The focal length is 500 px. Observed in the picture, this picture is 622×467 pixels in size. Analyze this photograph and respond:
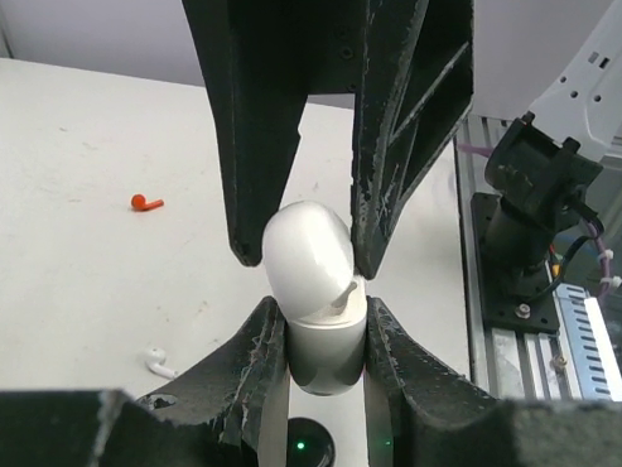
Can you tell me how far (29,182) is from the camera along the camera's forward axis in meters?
0.552

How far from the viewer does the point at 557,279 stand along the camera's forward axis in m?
0.461

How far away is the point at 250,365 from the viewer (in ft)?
0.301

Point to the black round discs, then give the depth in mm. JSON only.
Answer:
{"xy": [309, 451], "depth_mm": 329}

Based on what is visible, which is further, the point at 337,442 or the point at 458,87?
the point at 337,442

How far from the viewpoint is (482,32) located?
66.8cm

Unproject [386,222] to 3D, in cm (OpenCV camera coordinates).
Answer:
(2.2, -0.3, 14.0)

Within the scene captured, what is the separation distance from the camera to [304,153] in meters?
0.630

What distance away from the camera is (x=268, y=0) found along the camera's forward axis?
0.156 m

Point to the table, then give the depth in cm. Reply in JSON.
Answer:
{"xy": [39, 259], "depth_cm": 46.9}

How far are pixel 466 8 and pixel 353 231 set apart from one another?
73 millimetres

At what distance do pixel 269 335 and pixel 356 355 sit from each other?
1.01 inches

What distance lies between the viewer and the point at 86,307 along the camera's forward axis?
16.98 inches

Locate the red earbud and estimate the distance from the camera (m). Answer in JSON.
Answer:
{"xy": [145, 206], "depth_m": 0.527}

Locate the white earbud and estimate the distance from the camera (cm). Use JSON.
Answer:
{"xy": [158, 362], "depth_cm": 39.2}

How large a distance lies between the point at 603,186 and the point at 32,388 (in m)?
0.681

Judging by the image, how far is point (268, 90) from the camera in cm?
15.7

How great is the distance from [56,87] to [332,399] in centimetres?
60.3

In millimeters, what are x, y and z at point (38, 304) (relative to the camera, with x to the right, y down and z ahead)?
(-234, 62, 429)

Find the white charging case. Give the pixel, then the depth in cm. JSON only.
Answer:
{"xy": [326, 365], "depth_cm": 12.0}

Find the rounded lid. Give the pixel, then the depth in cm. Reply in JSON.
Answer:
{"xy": [304, 246], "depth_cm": 11.8}

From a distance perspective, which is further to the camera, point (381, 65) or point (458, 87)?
point (458, 87)

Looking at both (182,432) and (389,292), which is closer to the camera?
(182,432)
